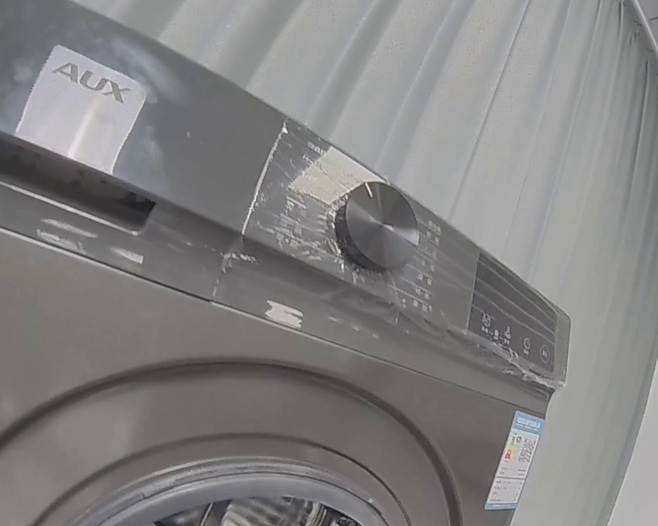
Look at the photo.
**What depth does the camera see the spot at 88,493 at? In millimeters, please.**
204 millimeters.

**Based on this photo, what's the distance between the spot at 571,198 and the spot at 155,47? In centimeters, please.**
141.6 centimeters.

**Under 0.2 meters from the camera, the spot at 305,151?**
Nope.

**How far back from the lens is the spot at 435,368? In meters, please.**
0.313 meters.

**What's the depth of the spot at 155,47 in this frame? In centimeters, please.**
23.1 centimeters.

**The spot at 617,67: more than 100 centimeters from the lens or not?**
Yep.

